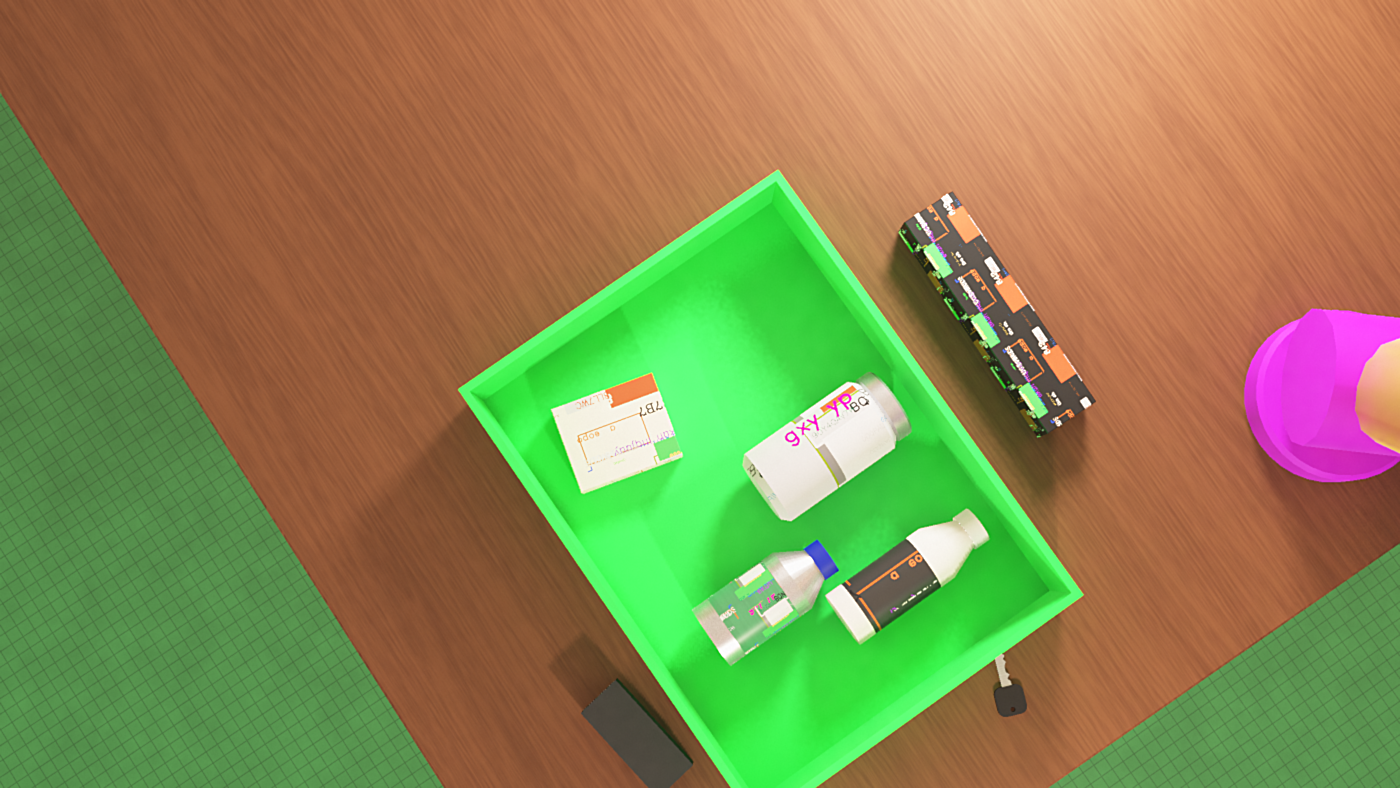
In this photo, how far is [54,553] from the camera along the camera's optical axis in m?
2.132

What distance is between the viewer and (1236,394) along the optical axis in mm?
1245

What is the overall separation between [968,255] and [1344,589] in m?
1.202

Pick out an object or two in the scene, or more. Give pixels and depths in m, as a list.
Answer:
- block [637, 737]: 1.192 m
- jar [827, 446]: 1.173 m

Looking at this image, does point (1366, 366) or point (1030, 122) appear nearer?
point (1366, 366)

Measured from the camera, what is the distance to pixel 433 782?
6.889 feet

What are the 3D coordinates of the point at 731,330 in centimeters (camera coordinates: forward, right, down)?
(124.7, 2.6, -5.2)

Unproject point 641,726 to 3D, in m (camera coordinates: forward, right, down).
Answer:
(1.193, -0.046, 0.260)

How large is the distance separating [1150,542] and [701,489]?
1.198ft

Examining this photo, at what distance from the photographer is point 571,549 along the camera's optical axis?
1156 millimetres

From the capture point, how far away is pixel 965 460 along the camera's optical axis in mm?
1203

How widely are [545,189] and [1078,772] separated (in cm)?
126.7

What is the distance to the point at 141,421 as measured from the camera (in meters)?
2.151

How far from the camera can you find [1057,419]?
120.5cm

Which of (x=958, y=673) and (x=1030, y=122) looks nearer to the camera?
(x=958, y=673)

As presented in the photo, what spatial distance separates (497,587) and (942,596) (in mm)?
357

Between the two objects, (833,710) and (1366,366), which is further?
(833,710)

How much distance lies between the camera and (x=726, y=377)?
1243 mm
